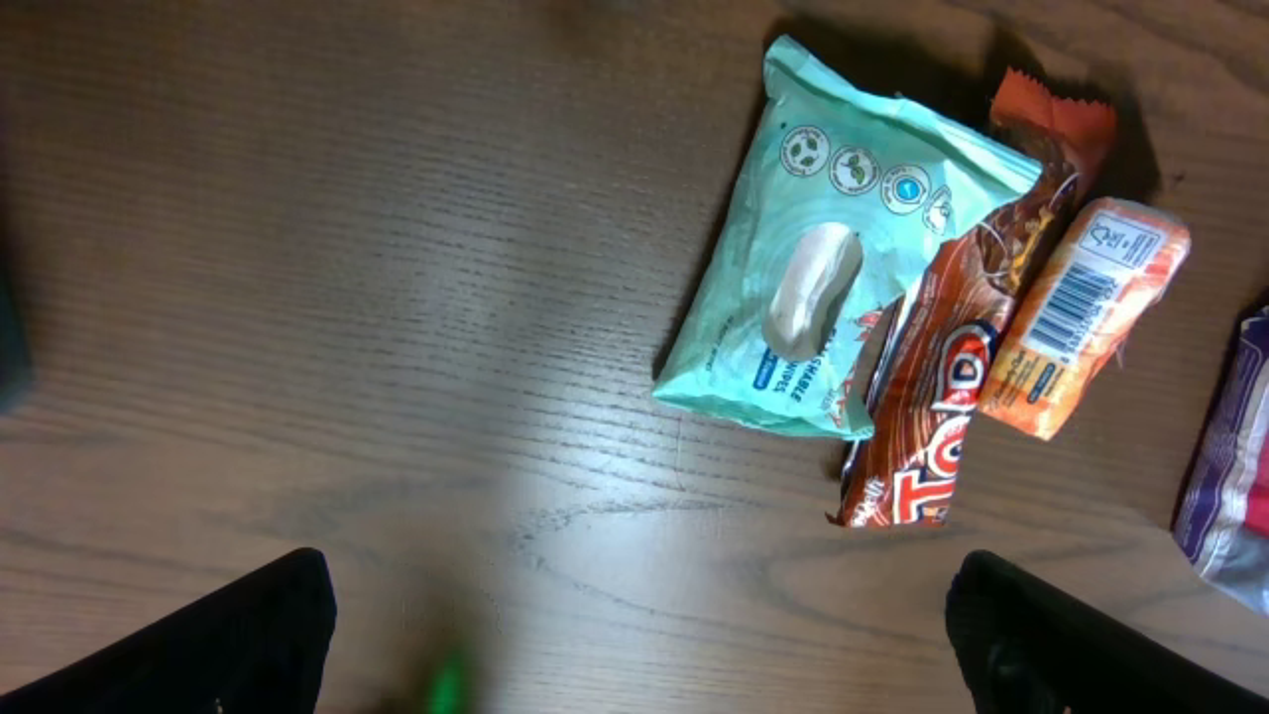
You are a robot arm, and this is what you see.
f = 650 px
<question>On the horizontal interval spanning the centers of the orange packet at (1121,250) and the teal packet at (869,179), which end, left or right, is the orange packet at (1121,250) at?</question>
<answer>right</answer>
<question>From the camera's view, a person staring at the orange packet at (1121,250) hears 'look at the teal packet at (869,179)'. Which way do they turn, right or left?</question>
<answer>left</answer>
